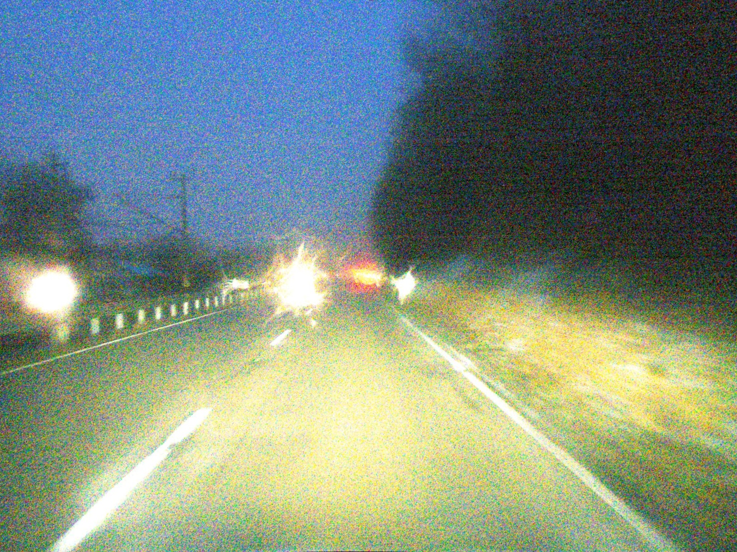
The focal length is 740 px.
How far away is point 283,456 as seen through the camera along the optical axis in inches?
258

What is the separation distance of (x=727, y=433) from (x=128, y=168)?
1352 cm

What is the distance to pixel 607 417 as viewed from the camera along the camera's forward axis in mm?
7345

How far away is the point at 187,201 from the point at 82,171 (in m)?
23.5

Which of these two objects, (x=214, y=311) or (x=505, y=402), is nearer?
(x=505, y=402)

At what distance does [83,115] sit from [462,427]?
1196cm

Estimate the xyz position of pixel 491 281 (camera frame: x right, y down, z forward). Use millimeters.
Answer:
(4015, 181, 24469)

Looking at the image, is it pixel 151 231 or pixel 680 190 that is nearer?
pixel 680 190

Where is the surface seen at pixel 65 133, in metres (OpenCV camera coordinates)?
(-6.48, -2.90, 15.77)

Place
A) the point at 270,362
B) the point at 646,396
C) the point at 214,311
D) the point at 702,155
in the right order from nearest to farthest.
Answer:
the point at 646,396
the point at 702,155
the point at 270,362
the point at 214,311

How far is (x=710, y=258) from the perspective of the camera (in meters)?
9.73

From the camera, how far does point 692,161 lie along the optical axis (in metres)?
10.5

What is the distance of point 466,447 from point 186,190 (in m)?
34.1

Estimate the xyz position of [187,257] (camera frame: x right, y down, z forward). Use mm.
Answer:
(-9475, -921, 38823)

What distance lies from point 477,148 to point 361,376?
19.7 metres

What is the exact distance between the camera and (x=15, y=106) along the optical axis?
1527cm

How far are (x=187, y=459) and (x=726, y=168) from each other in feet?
26.1

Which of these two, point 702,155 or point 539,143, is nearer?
point 702,155

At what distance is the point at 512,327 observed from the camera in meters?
15.4

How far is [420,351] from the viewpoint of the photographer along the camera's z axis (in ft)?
48.5

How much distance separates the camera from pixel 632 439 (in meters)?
6.31

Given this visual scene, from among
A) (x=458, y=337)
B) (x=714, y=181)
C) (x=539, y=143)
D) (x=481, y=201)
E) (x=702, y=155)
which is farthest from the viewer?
(x=481, y=201)

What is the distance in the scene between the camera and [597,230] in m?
18.0
